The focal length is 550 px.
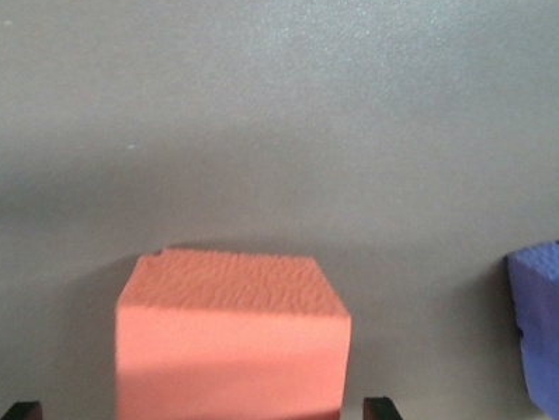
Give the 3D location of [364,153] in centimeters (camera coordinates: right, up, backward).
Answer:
(2.9, 1.9, -19.0)

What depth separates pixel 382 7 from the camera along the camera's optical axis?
0.18 metres

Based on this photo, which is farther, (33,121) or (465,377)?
(465,377)

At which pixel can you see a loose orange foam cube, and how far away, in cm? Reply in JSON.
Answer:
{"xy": [228, 381], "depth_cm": 13.7}

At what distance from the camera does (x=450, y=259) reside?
7.94 inches

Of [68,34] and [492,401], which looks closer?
[68,34]

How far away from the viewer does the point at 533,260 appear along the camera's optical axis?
0.20 meters

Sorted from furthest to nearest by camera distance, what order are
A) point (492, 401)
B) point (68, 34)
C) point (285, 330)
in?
point (492, 401)
point (68, 34)
point (285, 330)

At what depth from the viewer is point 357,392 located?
20.9 centimetres

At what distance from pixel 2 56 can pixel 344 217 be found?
12.6 cm

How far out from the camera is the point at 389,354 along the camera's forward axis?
0.678 feet

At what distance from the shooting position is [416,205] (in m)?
0.20

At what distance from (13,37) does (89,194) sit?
5.6 cm

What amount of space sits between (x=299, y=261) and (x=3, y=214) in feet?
0.34

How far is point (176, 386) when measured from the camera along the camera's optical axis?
136mm

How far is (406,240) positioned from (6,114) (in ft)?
0.47

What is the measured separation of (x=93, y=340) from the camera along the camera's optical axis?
19.2 centimetres

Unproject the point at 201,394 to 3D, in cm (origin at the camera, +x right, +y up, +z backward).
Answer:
(-2.0, -4.7, -13.7)
